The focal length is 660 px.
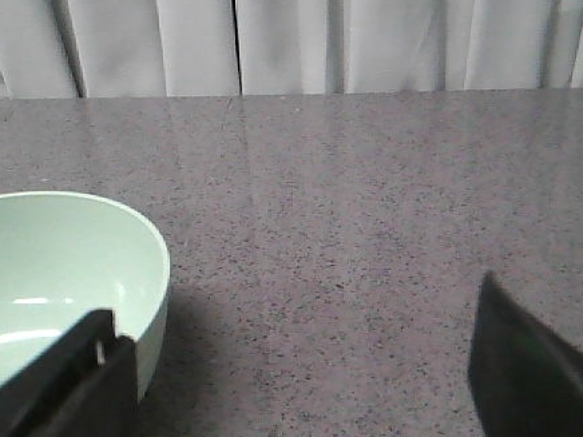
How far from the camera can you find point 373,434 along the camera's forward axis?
1.233 ft

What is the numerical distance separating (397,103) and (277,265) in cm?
32.6

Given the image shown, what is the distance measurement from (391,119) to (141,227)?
40.4 centimetres

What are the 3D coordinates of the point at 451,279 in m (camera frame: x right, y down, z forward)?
(0.116, 0.044, 0.485)

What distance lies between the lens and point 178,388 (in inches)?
16.07

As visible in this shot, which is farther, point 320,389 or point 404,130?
point 404,130

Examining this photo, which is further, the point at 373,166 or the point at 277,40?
the point at 277,40

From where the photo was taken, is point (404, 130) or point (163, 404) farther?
point (404, 130)

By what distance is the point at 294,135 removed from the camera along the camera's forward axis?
693mm

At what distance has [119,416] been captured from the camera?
109 mm

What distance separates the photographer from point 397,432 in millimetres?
377

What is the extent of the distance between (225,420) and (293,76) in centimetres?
49.2

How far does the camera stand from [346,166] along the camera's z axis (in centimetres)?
63.3

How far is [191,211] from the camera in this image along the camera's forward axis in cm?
57.5

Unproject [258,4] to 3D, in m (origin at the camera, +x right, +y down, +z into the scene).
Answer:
(-0.037, -0.241, 0.726)

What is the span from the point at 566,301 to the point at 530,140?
0.816 ft

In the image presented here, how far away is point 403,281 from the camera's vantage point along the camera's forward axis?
0.49 meters

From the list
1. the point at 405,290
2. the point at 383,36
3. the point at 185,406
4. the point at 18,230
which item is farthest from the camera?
the point at 383,36

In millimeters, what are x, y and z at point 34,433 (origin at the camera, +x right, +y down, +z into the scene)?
(-30, 25, 80)

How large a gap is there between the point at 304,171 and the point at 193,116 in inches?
7.24

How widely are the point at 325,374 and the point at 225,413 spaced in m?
0.07

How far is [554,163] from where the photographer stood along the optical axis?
0.62 meters

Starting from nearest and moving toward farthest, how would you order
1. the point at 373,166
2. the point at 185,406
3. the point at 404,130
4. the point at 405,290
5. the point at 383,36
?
the point at 185,406 → the point at 405,290 → the point at 373,166 → the point at 404,130 → the point at 383,36
